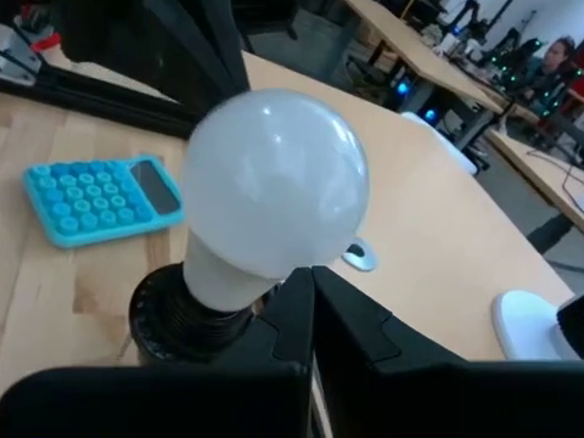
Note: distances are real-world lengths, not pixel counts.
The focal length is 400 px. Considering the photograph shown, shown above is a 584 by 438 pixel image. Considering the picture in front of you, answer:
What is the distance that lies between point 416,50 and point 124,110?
268.9cm

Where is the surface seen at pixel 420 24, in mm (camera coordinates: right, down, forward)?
(1114, -1685, 3471)

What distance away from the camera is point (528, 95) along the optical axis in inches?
134.97

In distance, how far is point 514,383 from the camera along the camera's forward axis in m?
0.04

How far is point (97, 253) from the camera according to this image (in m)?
0.40

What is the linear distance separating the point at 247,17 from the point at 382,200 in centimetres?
64.9

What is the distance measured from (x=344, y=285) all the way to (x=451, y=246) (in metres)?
0.81

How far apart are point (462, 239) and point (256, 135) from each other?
86.0cm

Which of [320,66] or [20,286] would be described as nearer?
[20,286]

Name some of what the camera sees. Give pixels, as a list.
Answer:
- black socket [169, 319]

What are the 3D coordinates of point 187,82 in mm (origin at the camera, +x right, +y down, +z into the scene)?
(-38, -50, 146)

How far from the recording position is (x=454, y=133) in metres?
3.32

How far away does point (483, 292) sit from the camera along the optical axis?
0.76 metres

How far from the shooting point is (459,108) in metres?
3.09

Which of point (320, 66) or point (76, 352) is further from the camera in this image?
point (320, 66)

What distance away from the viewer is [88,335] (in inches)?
13.36

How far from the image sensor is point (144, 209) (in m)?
0.44

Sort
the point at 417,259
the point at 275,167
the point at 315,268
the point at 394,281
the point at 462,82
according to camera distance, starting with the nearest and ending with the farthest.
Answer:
the point at 315,268 < the point at 275,167 < the point at 394,281 < the point at 417,259 < the point at 462,82
